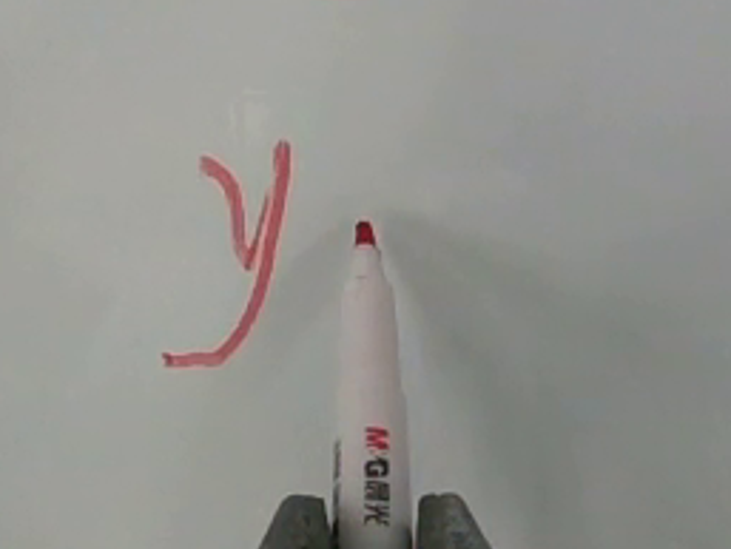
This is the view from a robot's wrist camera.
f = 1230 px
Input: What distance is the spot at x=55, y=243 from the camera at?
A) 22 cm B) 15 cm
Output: A) 22 cm
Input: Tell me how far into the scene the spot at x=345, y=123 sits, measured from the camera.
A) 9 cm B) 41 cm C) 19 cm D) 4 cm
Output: C) 19 cm
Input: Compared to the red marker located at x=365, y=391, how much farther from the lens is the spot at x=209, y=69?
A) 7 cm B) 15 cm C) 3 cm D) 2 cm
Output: C) 3 cm
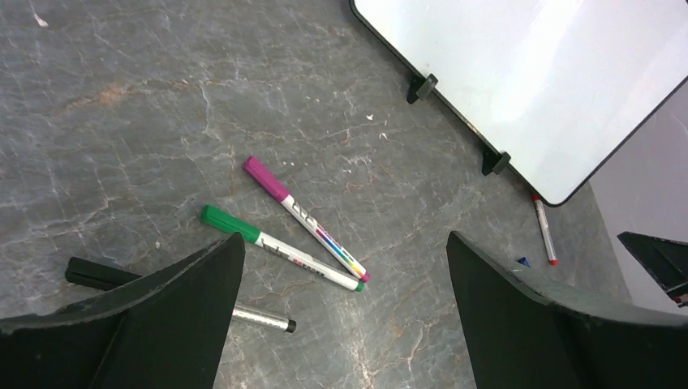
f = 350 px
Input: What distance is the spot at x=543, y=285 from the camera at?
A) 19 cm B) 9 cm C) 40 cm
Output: B) 9 cm
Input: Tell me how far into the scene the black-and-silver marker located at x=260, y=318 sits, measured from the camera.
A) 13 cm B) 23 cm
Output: B) 23 cm
